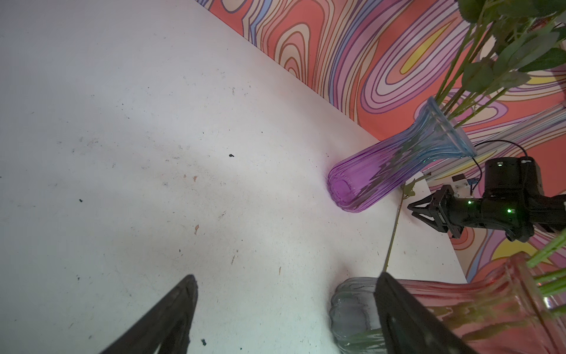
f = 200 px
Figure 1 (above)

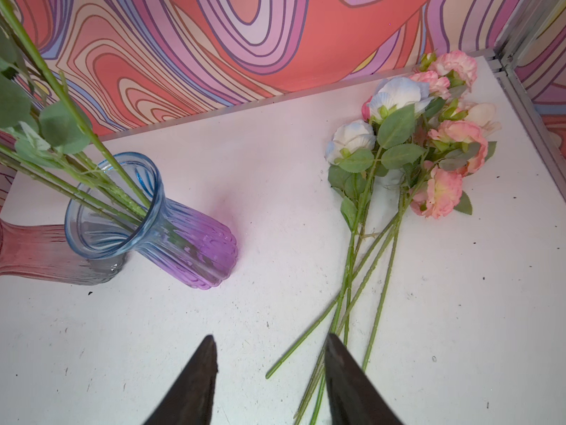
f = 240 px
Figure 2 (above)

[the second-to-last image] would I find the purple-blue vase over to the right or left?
Right.
